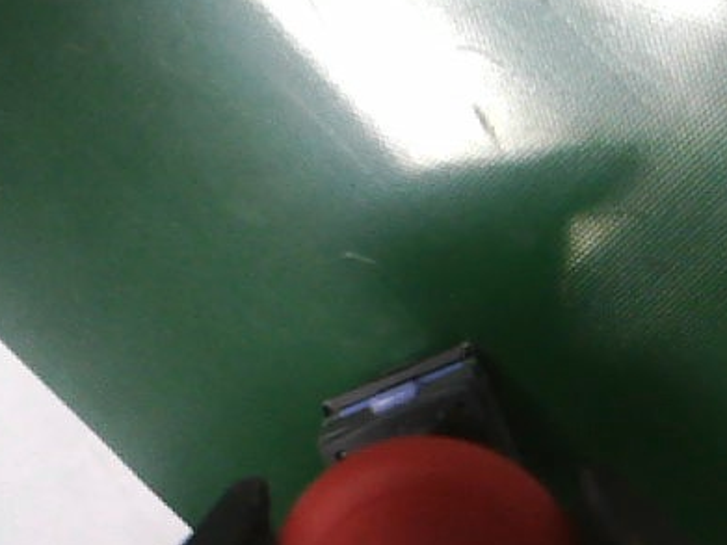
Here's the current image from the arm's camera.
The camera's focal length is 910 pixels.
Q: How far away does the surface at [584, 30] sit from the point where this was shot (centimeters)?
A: 17.2 centimeters
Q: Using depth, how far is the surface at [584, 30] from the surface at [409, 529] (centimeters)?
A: 10.9 centimeters
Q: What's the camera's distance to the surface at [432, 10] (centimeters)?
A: 17.6 centimeters
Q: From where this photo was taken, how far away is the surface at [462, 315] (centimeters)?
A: 17.9 centimeters
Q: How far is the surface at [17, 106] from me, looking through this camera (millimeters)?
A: 190 millimeters
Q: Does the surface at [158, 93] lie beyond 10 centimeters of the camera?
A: yes
